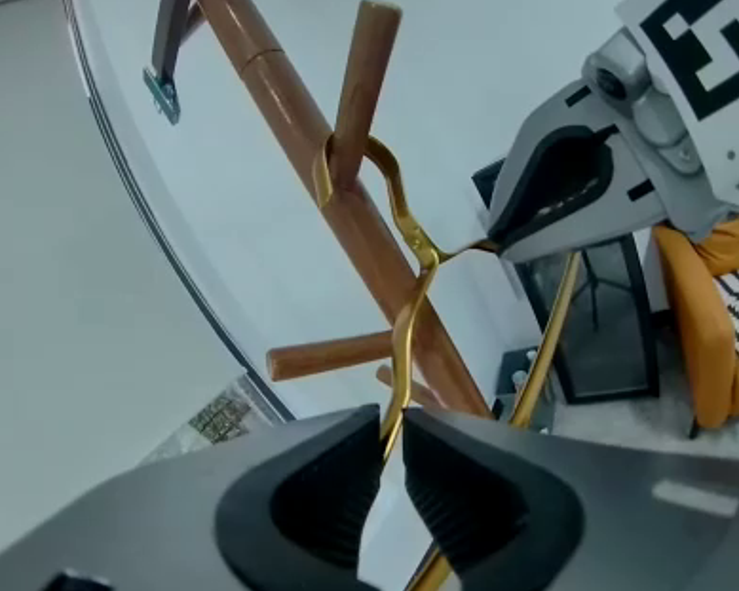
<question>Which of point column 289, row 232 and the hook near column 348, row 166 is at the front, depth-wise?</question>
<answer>Pretty sure it's the hook near column 348, row 166.</answer>
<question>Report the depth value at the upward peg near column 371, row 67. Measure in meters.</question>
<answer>The camera is 0.097 meters from the upward peg near column 371, row 67.</answer>
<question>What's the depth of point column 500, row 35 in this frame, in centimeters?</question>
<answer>It's roughly 79.0 centimeters from the lens.</answer>
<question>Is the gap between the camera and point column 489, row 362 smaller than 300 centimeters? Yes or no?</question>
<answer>yes</answer>
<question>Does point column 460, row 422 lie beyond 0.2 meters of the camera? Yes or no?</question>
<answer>no</answer>
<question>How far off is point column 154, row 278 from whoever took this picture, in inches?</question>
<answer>That's 27.2 inches.</answer>
